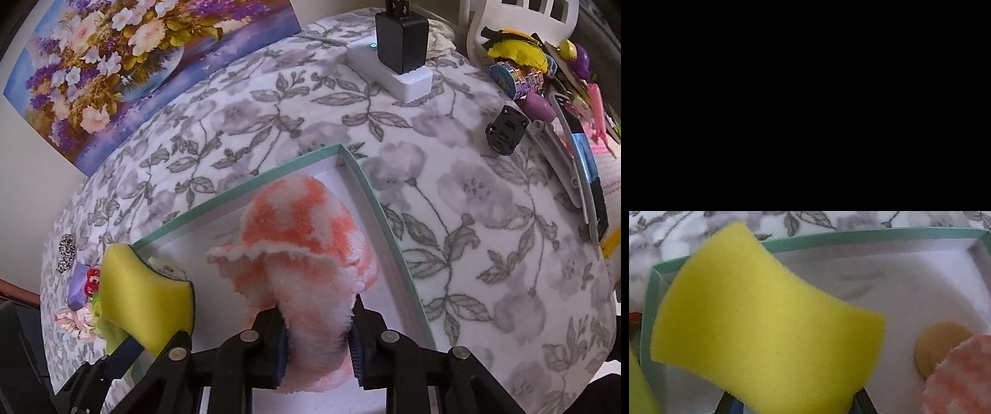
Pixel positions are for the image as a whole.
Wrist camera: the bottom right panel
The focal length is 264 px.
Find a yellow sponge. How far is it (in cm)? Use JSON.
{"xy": [765, 332], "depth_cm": 10.6}
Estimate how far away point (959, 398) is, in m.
0.120
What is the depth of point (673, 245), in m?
0.221
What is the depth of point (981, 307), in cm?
18.4
